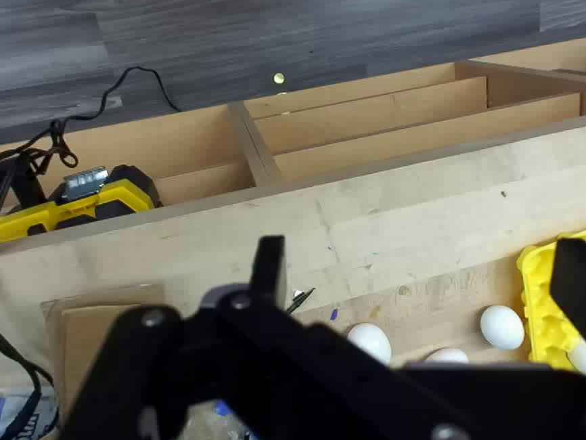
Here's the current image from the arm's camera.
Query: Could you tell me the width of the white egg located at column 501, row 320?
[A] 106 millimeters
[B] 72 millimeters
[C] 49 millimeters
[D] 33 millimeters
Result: [C] 49 millimeters
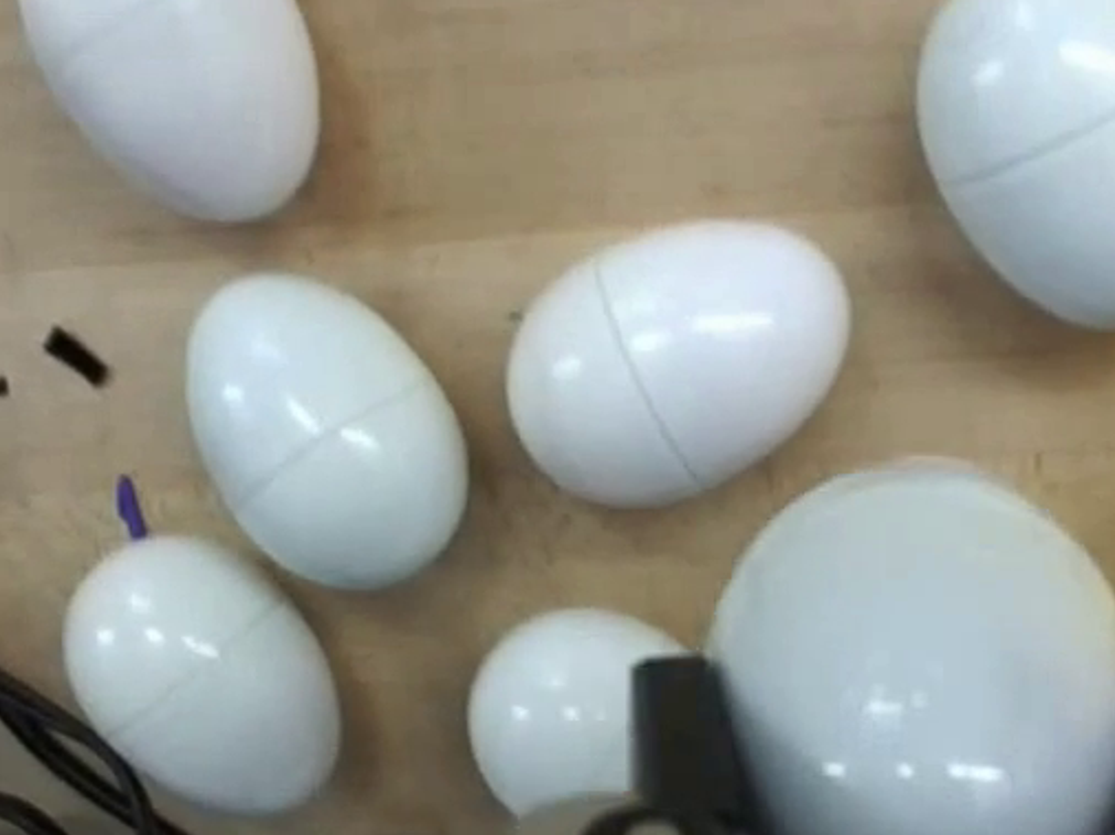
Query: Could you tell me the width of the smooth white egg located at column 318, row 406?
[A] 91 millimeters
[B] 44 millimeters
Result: [B] 44 millimeters
